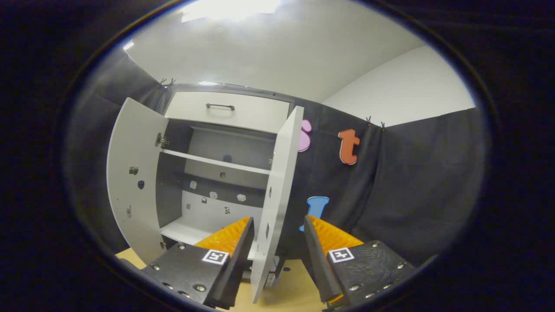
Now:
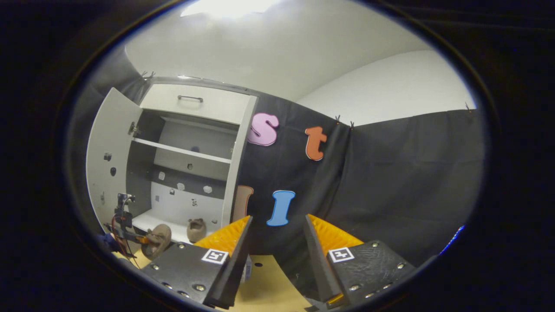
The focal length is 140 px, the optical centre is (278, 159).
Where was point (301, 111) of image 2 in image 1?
[332, 114]
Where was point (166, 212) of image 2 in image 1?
[197, 220]
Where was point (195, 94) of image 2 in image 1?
[224, 102]
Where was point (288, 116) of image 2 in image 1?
[320, 120]
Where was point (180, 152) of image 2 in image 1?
[211, 163]
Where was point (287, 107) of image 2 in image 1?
[318, 111]
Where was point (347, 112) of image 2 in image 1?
[377, 112]
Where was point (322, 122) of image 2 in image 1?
[354, 125]
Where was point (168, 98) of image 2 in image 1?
[195, 107]
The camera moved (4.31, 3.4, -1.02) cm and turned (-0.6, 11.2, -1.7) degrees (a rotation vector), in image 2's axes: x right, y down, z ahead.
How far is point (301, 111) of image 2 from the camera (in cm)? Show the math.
In image 1: (332, 114)
Lens distortion: too large to triangulate
Depth by eye ≈ 95.8 cm
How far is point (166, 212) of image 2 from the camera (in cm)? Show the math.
In image 1: (197, 220)
Lens distortion: too large to triangulate
Depth by eye ≈ 58.1 cm
